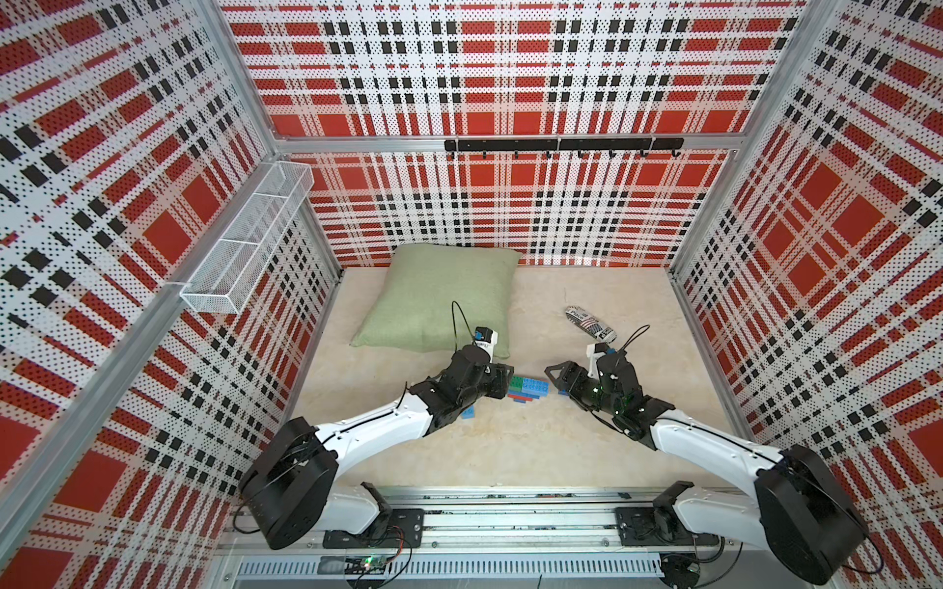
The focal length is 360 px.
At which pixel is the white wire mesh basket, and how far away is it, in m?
(225, 283), 0.696 m
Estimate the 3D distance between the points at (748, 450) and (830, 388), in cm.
40.0
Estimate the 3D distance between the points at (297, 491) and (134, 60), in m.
0.718
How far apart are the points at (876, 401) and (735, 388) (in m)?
0.369
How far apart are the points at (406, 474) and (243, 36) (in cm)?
101.1
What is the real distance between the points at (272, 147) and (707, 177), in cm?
116.3
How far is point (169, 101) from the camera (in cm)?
64.2
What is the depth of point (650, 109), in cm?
87.4
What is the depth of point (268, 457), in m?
0.447
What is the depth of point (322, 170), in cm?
99.2
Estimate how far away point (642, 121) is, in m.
0.895
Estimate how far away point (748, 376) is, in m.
0.941
